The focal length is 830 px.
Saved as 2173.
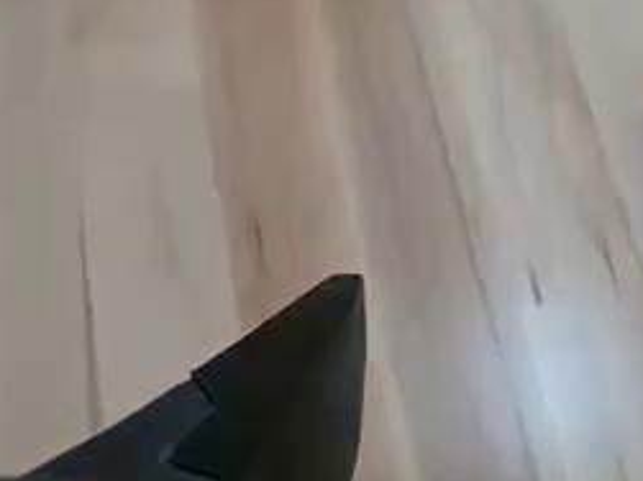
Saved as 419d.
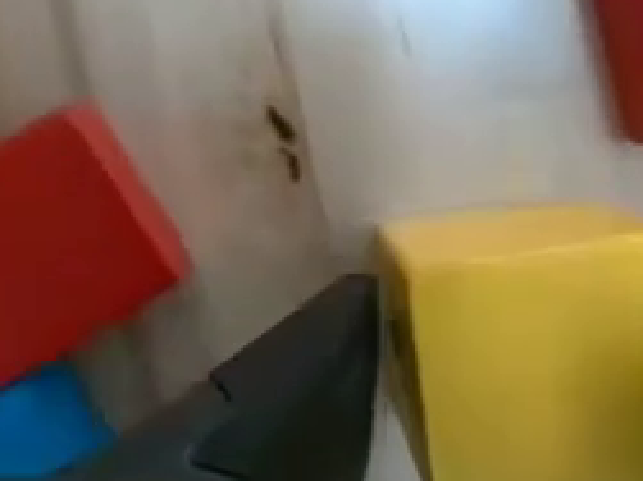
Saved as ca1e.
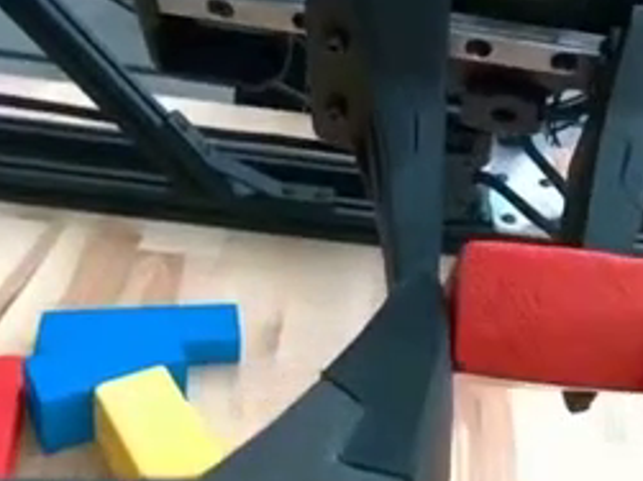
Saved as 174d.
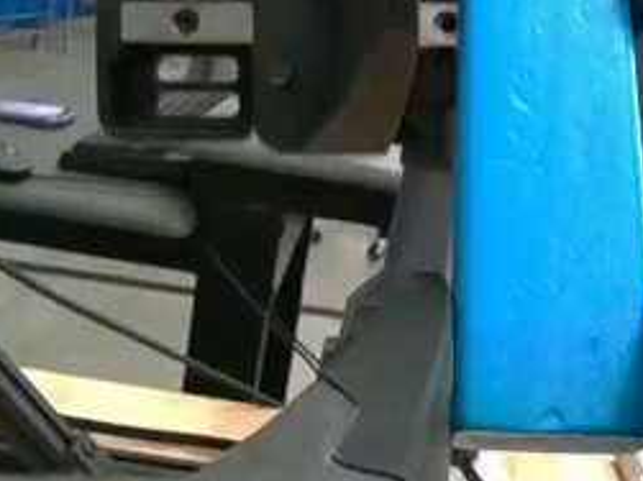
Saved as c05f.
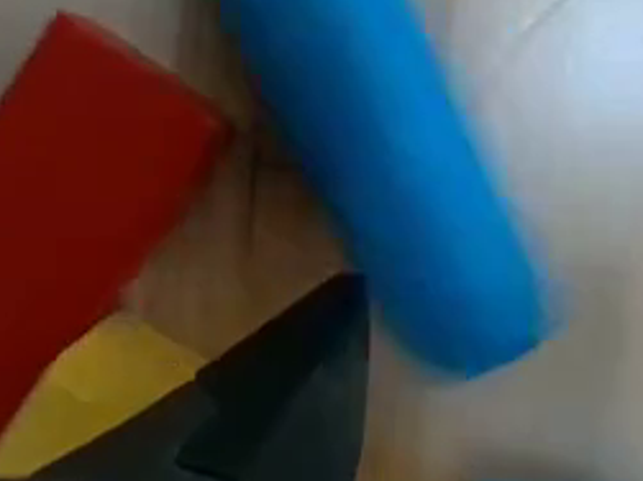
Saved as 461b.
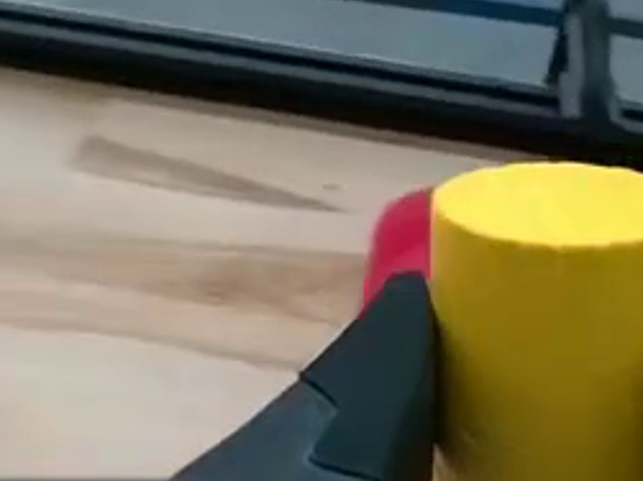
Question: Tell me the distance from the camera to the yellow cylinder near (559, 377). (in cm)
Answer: 8.1 cm

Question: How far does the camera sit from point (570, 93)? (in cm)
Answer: 31.2 cm

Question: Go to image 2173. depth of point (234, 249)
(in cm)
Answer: 27.5 cm

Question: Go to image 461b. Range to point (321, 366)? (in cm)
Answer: 7.9 cm

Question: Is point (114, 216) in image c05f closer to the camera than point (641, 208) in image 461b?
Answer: no

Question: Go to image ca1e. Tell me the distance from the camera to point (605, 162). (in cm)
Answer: 15.8 cm

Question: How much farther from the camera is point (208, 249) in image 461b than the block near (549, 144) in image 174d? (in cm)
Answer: 19.2 cm

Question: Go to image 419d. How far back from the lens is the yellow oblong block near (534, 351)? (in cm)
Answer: 8.6 cm

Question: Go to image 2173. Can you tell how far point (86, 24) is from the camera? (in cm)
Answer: 30.3 cm

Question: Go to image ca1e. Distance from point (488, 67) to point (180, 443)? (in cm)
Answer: 20.1 cm

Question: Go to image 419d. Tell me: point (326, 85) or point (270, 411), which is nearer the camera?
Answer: point (270, 411)

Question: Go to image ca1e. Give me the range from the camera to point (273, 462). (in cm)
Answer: 6.4 cm

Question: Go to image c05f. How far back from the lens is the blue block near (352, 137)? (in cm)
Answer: 10.5 cm

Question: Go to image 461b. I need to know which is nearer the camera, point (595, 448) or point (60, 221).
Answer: point (595, 448)

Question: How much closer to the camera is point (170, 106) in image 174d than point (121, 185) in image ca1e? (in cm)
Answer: 29.6 cm

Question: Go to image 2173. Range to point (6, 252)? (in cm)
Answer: 27.8 cm

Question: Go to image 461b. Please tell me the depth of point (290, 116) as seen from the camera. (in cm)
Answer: 33.9 cm

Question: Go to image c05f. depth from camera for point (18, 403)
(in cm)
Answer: 11.1 cm

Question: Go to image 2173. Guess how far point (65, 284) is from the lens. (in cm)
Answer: 27.4 cm

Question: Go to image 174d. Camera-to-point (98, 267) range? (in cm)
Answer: 95.8 cm

